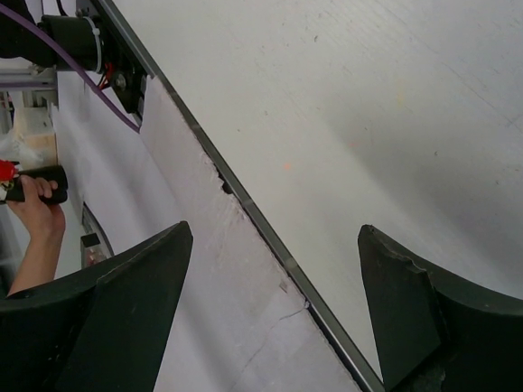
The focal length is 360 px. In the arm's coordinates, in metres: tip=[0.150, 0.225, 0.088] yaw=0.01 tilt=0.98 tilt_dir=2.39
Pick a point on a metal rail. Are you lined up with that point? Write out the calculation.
Metal rail: at (350, 354)
Spot straight below the gripper: (374, 198)
Offset right in the picture ~ -0.013 m
Offset up in the picture ~ -0.116 m
Picture right, in the arm's axes = (cos(yaw), sin(yaw)) = (cos(0.01), sin(0.01)) = (1.000, 0.010)
Picture up, in the arm's axes = (-sin(yaw), cos(yaw)) = (-0.010, 1.000)
Move = offset right * picture right + offset up * picture up = -0.013 * (1.000, 0.010) + (-0.116) * (-0.010, 1.000) = (-0.012, -0.116) m
New position = tip + move = (0.150, 0.225) + (-0.012, -0.116) = (0.138, 0.109) m
Length of the move = sqrt((-0.012)**2 + (-0.116)**2) = 0.117 m
Lined up (within 0.02 m)? 0.117 >= 0.02, so no
